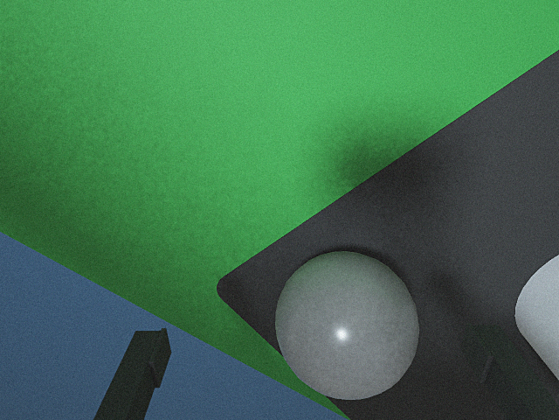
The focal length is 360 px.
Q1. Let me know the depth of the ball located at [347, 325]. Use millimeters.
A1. 142 millimeters

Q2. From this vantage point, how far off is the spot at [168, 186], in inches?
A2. 7.1 inches

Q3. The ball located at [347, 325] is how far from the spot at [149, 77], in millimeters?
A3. 133 millimeters

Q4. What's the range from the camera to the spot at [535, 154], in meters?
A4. 0.172 meters

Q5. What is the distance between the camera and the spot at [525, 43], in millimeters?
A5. 152 millimeters

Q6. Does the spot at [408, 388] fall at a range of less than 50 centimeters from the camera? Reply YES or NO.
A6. YES

